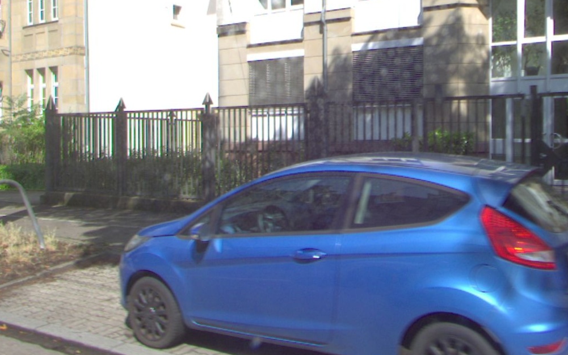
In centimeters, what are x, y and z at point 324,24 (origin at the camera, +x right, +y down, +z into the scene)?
(120, -423, 1570)

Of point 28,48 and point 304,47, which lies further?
point 28,48

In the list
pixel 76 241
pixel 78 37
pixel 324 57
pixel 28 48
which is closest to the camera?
pixel 76 241

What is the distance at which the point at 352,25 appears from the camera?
50.5ft

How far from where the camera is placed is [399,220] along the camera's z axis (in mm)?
3998

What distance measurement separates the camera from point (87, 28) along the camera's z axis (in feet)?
74.6

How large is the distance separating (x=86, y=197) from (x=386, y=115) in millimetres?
7777

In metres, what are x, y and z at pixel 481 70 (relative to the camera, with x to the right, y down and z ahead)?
(5.09, -2.64, 13.76)

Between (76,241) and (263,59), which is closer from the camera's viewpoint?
(76,241)

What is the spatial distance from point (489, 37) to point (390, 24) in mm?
2736

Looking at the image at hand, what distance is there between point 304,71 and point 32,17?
14.4 m

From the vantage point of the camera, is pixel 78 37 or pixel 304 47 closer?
pixel 304 47

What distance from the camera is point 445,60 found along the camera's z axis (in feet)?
45.5

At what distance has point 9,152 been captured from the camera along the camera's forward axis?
2363 centimetres

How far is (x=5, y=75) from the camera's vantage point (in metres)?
25.0

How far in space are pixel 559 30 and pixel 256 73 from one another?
9.07 m

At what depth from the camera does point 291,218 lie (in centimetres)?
490

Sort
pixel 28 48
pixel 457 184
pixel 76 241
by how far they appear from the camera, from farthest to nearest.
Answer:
1. pixel 28 48
2. pixel 76 241
3. pixel 457 184

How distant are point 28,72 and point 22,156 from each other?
419cm

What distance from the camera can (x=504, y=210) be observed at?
3.11 meters

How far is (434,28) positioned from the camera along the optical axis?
45.9 ft

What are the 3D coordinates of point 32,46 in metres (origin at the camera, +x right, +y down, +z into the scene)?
(-10.47, -5.34, 24.33)

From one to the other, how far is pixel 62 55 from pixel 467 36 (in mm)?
16531
